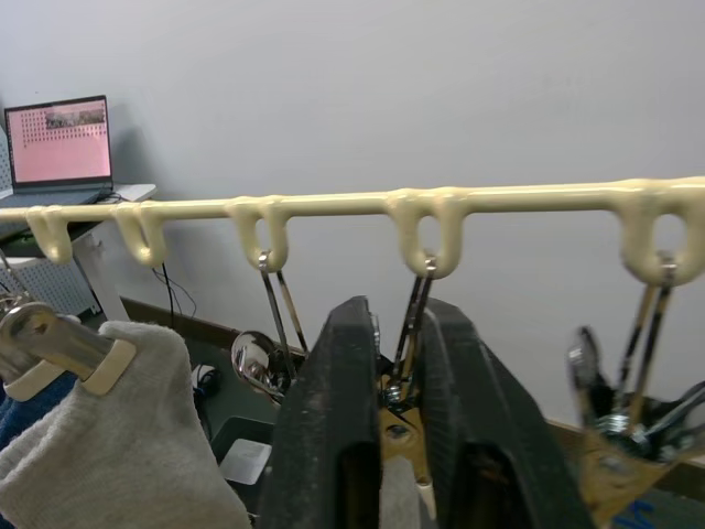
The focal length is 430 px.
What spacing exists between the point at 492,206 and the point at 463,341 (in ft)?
0.148

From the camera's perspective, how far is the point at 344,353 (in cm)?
7.4

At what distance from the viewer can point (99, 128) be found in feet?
3.377

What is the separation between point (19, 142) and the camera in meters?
1.046

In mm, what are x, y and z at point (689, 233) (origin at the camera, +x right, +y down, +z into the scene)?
(86, -7, 108)

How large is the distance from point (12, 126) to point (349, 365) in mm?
1323

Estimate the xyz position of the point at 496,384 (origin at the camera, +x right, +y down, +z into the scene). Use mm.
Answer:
(23, 20, 70)

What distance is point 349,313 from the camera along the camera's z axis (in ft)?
0.287

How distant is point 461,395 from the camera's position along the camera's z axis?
0.068m

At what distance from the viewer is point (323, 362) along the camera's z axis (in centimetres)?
7.3

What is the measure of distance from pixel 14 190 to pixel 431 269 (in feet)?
4.239

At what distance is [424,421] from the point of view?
8.2cm

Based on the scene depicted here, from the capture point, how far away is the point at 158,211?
0.149 meters
